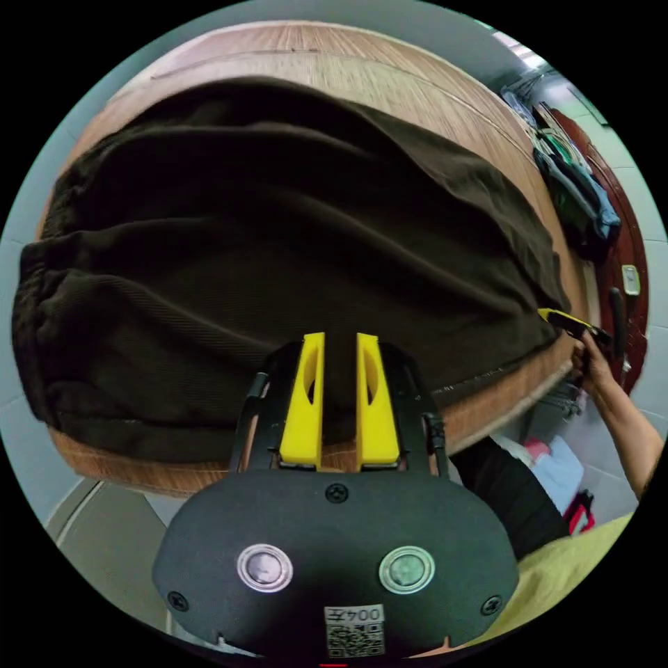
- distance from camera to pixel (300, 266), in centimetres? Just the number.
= 14.5
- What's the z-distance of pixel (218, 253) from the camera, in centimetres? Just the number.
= 12.6
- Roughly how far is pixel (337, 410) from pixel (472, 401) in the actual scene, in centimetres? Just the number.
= 18.0
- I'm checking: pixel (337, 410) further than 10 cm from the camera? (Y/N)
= Y
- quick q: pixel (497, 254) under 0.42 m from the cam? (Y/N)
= Y
